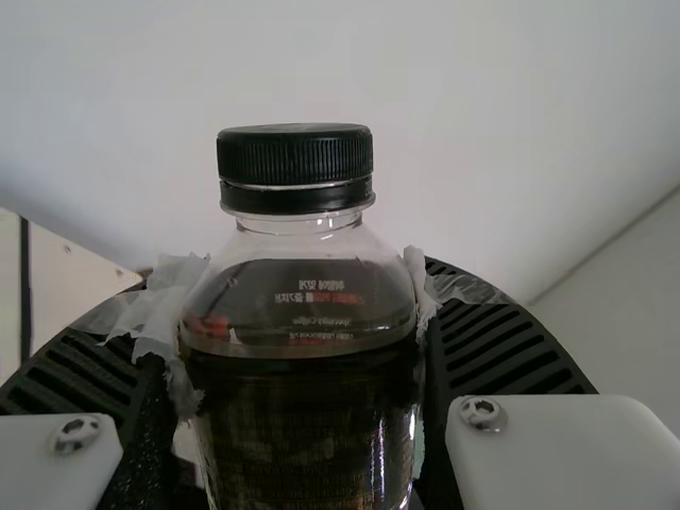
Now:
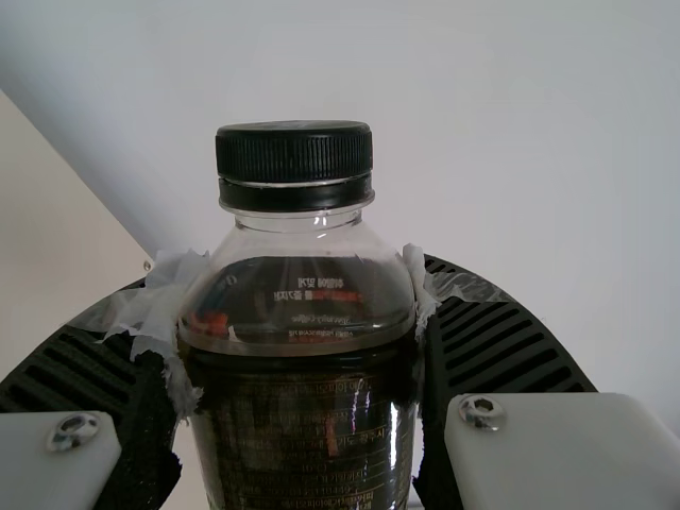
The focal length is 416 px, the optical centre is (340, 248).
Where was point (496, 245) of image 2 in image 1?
[341, 59]
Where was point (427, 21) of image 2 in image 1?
out of view
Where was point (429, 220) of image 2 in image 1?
[250, 36]
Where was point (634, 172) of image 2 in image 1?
out of view
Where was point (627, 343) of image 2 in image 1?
[503, 152]
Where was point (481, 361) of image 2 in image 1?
on the gripper
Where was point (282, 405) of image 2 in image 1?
moved
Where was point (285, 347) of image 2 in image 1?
moved
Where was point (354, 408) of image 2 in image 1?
moved
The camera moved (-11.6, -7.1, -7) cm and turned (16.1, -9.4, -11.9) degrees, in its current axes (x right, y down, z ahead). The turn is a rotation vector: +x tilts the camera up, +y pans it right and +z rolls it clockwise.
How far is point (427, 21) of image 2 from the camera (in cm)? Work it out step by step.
Match in image 1: out of view, so can't triangulate
Depth ≈ 44.8 cm
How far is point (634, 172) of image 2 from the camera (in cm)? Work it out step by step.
Match in image 1: out of view, so can't triangulate
Depth ≈ 57.4 cm
